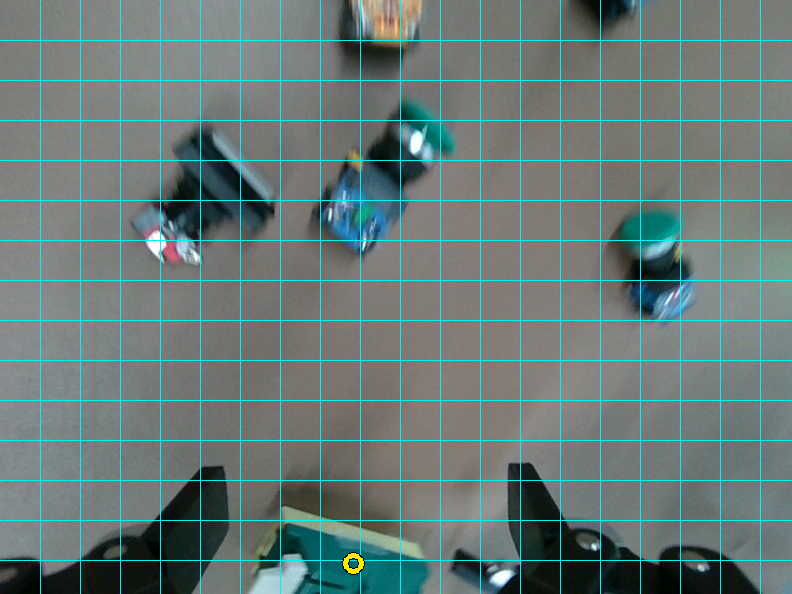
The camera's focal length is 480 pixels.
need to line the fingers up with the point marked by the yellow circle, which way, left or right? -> I'm going with left.
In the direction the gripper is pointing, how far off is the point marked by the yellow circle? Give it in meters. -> I'd say 0.134 metres.
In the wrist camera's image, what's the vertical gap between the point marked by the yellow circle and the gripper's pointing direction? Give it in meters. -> A correction of 0.130 metres down.
